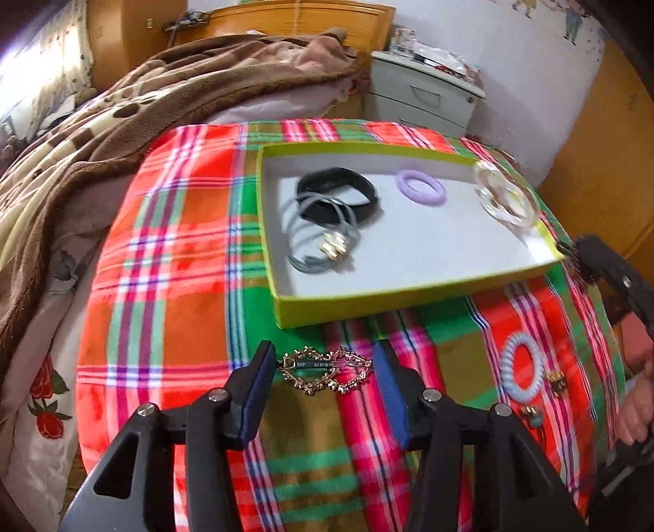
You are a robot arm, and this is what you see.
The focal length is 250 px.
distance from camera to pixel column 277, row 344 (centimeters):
13.2
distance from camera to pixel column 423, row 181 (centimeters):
23.2
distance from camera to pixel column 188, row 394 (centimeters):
10.8
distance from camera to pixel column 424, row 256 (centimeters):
17.7
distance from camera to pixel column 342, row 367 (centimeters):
12.9
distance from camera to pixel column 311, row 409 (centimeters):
11.5
